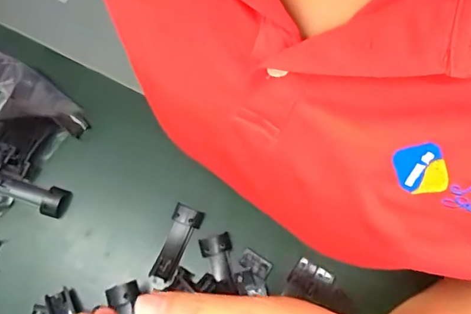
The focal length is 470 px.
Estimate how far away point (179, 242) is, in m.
0.381
